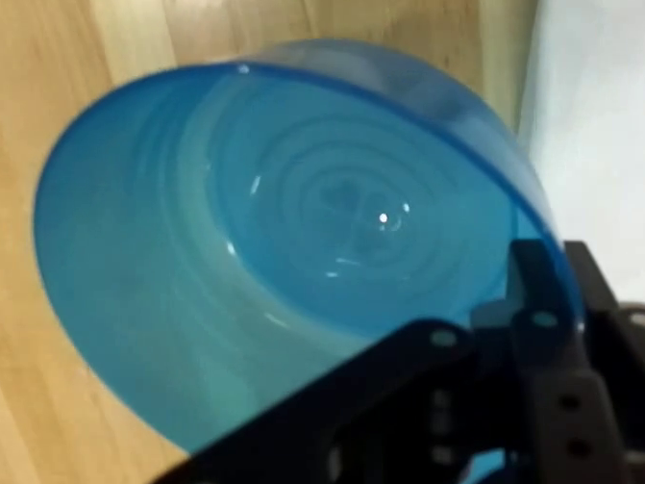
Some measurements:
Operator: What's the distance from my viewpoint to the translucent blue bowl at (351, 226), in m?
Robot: 0.209m
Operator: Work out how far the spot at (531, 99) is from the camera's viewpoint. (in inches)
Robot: 8.5in
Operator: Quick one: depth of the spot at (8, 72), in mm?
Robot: 279mm
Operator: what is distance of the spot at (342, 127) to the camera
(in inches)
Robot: 7.7in
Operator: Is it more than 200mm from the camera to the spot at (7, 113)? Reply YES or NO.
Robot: YES
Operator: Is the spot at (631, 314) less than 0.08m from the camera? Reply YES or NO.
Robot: NO
